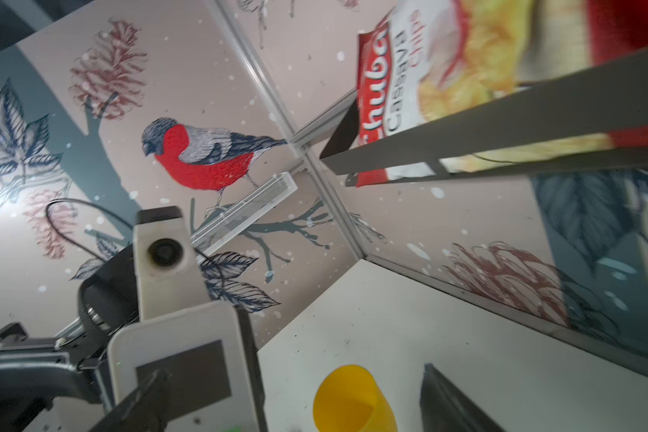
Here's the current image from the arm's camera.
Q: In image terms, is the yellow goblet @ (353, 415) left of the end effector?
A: No
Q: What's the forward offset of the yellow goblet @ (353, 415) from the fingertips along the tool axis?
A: 13.7 cm
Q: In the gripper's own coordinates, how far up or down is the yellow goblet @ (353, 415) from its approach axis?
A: 26.0 cm down
